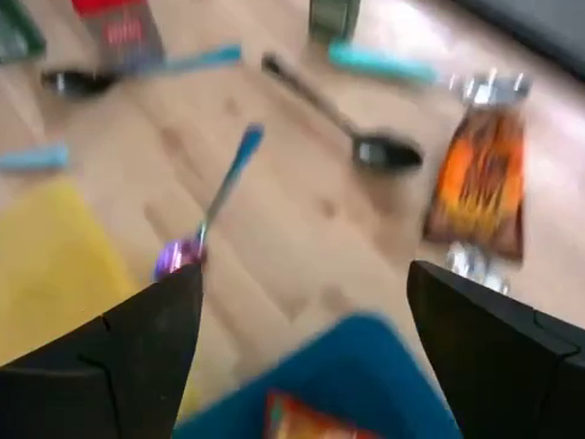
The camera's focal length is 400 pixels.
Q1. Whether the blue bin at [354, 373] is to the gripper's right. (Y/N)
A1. Y.

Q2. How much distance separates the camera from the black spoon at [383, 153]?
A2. The distance from the camera to the black spoon at [383, 153] is 34.4 centimeters.

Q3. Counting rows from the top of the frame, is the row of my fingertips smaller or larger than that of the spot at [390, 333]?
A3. The row number is smaller for the fingertips.

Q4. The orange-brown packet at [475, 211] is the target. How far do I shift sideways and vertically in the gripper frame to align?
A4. The alignment correction needed for the orange-brown packet at [475, 211] in the gripper's frame is 14.8 centimeters right and 5.1 centimeters down.

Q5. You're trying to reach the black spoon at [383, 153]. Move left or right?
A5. To grasp the black spoon at [383, 153], the jaws have to slide right.

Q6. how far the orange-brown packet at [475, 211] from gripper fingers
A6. Distance from the fingertips to the orange-brown packet at [475, 211]: 25.7 centimeters.

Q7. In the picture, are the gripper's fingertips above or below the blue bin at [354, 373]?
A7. The gripper's fingertips appear above the blue bin at [354, 373] in the picture.

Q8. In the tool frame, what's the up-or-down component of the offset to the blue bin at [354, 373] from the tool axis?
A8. The up/down move of the end effector in its own frame that lines it up with the blue bin at [354, 373] is 14.0 centimeters down.

